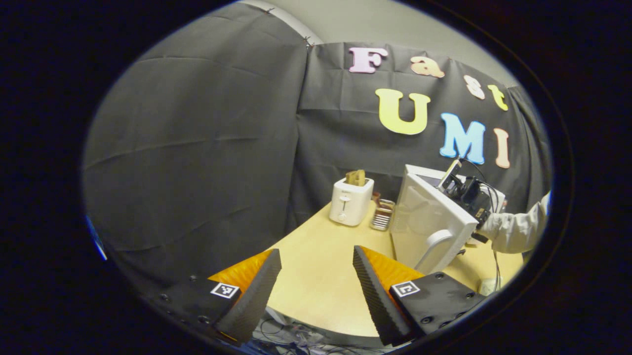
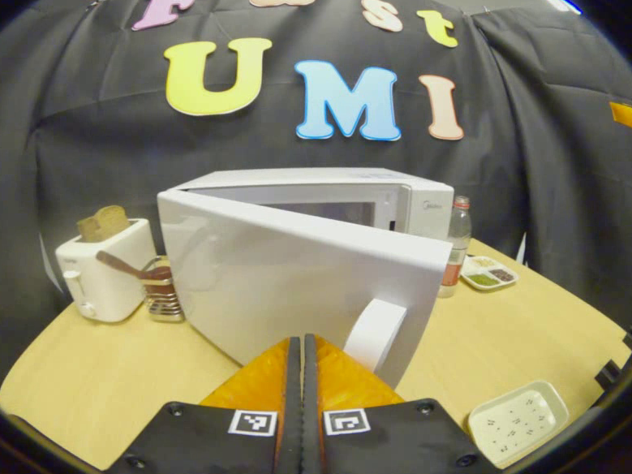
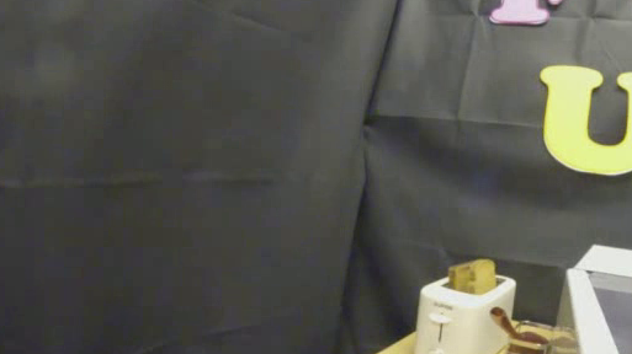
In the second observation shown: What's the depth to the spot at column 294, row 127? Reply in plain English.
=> About 0.749 metres from the camera.
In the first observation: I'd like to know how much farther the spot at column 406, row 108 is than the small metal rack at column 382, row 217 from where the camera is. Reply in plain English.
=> Looks like 0.189 metres.
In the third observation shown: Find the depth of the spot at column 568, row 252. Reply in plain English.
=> Its depth is about 0.857 metres.
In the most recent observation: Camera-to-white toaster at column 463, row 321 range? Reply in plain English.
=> Its depth is about 0.618 metres.
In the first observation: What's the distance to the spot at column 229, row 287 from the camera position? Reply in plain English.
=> 0.062 metres, roughly.
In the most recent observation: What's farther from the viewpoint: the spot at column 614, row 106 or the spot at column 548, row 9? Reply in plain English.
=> The spot at column 548, row 9.
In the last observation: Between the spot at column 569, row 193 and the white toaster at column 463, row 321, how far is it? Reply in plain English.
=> It comes to 0.539 metres.
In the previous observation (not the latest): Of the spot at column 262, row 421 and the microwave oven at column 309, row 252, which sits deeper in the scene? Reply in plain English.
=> The microwave oven at column 309, row 252, by depth.
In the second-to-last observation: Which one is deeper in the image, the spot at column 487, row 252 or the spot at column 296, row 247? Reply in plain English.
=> Probably the spot at column 487, row 252.
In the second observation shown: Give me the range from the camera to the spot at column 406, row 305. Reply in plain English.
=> Close to 0.142 metres.
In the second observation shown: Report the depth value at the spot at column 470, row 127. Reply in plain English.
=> 0.827 metres from the camera.
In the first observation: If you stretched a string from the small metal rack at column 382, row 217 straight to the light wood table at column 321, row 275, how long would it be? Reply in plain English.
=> approx 0.369 metres
